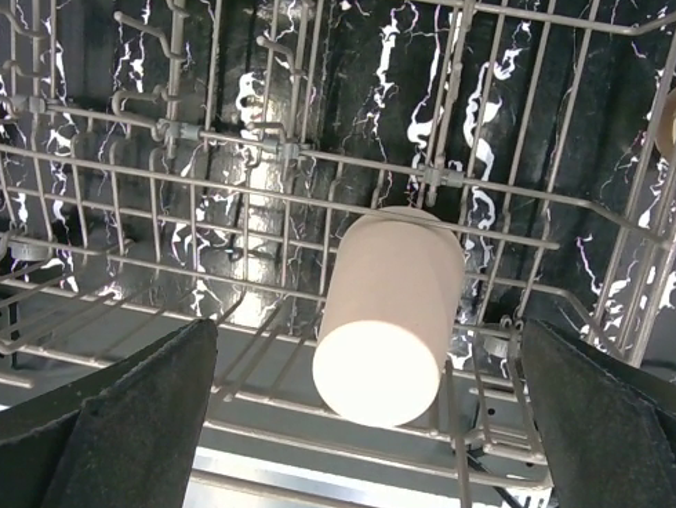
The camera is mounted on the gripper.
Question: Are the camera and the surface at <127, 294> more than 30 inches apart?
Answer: No.

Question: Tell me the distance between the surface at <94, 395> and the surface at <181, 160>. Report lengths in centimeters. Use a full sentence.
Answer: A straight line from the surface at <94, 395> to the surface at <181, 160> would be 36.1 centimeters long.

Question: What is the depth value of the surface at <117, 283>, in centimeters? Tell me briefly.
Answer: The surface at <117, 283> sits 46.9 centimeters from the camera.

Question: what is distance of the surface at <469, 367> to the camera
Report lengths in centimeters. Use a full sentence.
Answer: The distance between the lens and the surface at <469, 367> is 42.7 centimeters.

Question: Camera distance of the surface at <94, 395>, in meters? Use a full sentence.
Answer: The surface at <94, 395> has a depth from the camera of 0.094 meters.

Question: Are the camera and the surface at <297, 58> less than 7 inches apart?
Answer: No.

